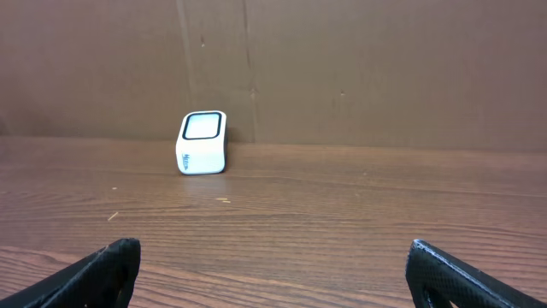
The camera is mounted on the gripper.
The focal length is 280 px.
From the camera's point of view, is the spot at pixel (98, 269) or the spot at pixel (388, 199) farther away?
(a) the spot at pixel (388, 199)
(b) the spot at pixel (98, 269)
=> (a) the spot at pixel (388, 199)
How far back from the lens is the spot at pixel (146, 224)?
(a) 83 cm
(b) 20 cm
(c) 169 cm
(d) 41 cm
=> (d) 41 cm
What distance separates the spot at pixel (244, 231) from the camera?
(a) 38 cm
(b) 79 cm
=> (a) 38 cm
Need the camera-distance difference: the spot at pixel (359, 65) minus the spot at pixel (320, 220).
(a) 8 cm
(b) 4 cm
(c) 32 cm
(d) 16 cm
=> (d) 16 cm
